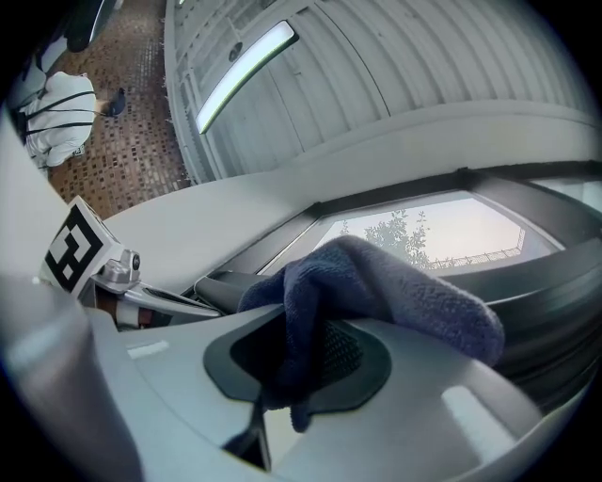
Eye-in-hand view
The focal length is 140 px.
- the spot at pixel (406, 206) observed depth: 66.7 cm.
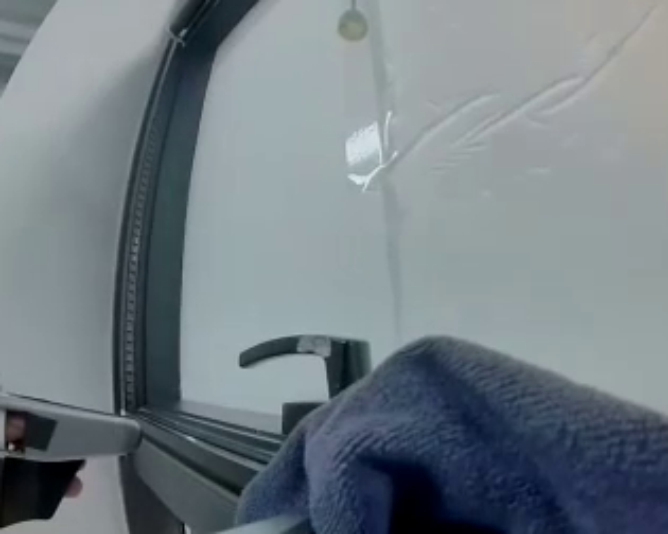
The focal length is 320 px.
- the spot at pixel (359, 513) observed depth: 6.4 cm.
